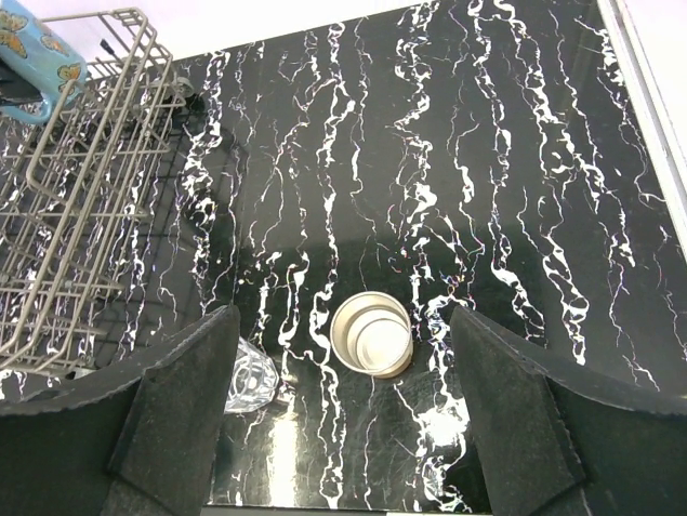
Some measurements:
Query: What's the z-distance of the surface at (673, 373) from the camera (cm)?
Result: about 39.4 cm
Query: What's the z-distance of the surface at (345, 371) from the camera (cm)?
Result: about 47.6 cm
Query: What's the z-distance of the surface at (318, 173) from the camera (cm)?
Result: about 59.0 cm
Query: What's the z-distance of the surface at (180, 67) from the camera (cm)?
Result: about 76.2 cm
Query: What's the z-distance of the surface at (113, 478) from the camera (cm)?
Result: about 7.1 cm
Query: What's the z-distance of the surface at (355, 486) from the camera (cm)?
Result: about 42.7 cm
